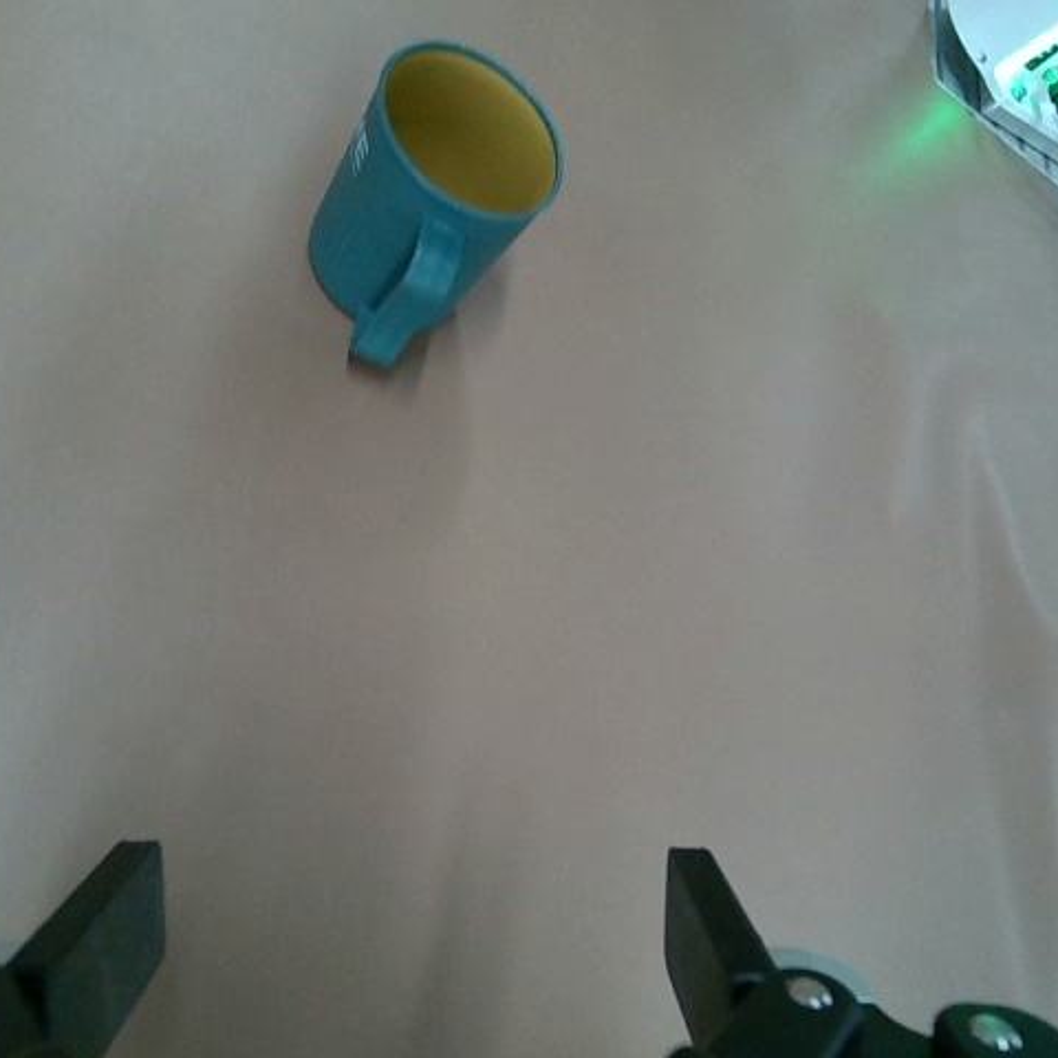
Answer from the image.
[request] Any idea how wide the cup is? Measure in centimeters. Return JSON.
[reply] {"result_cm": 6.9}
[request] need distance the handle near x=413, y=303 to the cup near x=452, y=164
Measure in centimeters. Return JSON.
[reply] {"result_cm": 8.5}
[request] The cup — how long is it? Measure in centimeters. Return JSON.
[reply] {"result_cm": 11.8}
